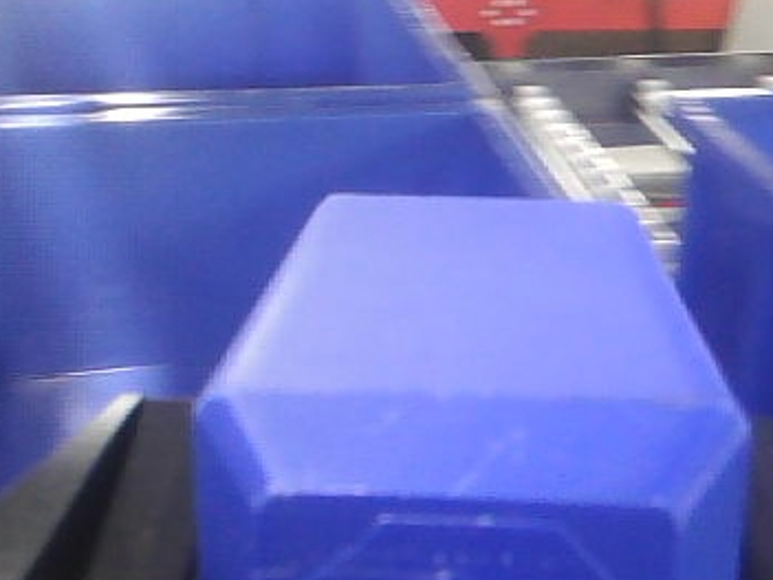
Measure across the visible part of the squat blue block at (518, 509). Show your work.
True size ≈ 4.3 cm
Opposite edges: (197, 509), (741, 509)
Apparent size = 741 - 197 = 544 px
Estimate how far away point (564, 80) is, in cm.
118.5
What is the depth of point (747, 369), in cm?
60.4
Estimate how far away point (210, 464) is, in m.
0.085
